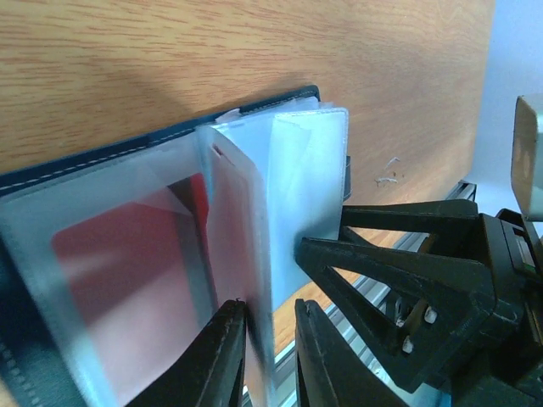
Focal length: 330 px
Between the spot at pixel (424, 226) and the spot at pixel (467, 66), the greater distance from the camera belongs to the spot at pixel (467, 66).
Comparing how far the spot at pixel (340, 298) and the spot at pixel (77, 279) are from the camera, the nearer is the spot at pixel (77, 279).
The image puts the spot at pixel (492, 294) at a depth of 11.9 cm.
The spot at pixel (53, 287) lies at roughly 9.4 cm from the camera.
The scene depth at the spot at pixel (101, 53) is 9.3 cm.
